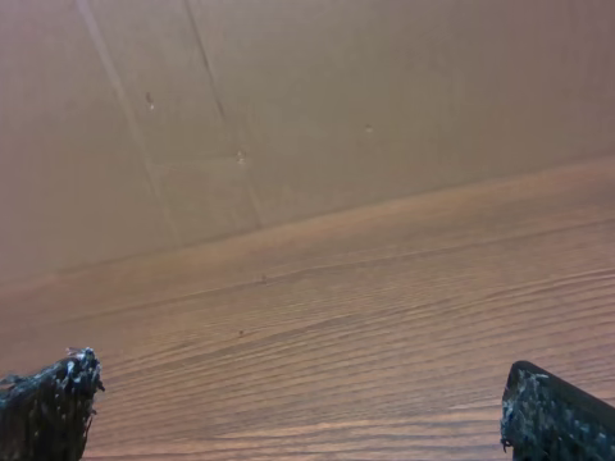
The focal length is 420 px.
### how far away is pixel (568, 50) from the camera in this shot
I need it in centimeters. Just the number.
52

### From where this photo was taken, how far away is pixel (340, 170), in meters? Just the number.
0.61

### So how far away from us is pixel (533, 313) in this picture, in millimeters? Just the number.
346

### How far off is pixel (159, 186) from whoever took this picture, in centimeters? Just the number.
65

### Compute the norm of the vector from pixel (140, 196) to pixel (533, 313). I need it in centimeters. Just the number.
56

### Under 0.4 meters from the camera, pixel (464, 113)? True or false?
False.

